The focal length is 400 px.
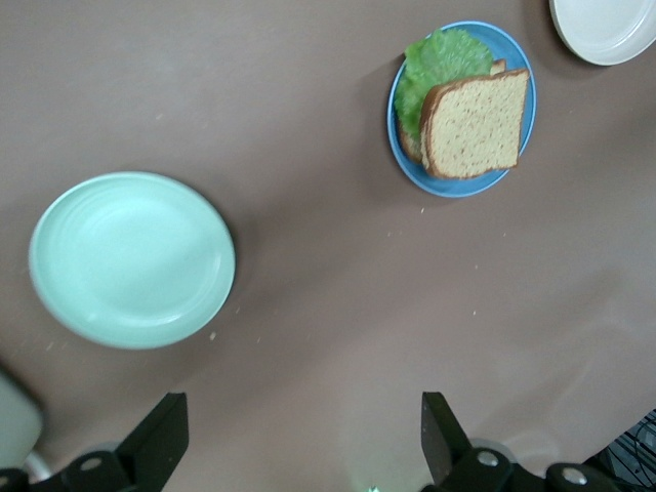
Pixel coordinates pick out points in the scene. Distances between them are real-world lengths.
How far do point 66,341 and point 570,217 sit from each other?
0.692m

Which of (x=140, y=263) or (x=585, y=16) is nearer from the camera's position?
(x=140, y=263)

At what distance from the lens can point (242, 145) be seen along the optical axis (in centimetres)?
43.7

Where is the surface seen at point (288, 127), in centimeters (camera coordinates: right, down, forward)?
(-4.8, -13.7, 44.4)

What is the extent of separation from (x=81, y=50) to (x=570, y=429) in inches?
37.13

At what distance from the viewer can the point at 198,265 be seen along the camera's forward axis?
45.7cm

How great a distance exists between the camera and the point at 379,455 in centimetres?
63.5

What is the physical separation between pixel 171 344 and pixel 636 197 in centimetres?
70.7

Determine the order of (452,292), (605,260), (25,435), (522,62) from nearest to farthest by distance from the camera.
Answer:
(25,435)
(522,62)
(452,292)
(605,260)

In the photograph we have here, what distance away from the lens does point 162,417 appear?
129 millimetres

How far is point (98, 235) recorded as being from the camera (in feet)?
1.376

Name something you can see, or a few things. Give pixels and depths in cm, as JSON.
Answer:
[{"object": "mint-green plate", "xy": [131, 256], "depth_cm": 43.6}, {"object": "blue plate", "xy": [510, 46], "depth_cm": 46.2}, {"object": "cream-white plate", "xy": [605, 26], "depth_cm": 49.8}, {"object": "sandwich", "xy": [474, 123], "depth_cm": 43.3}]

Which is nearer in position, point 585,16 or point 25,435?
point 25,435

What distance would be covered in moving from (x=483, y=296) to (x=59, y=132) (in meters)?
0.565

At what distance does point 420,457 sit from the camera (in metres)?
0.661

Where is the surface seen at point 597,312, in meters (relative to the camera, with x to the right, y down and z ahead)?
(0.449, 0.104, 0.664)

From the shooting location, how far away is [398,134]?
47.1 cm

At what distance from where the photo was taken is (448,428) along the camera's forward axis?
0.121 m
